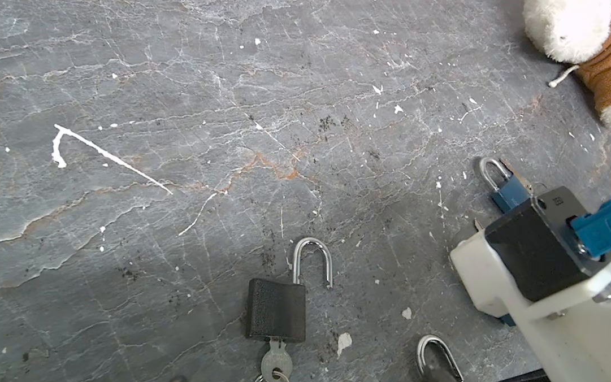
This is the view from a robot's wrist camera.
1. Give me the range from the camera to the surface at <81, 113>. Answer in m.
about 0.216 m
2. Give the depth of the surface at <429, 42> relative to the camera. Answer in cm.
about 41.0 cm
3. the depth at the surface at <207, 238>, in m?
about 0.215 m
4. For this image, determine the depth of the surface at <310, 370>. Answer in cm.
about 20.7 cm
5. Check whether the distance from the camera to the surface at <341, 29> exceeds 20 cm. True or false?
true
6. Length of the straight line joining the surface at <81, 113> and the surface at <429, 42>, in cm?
about 34.4 cm
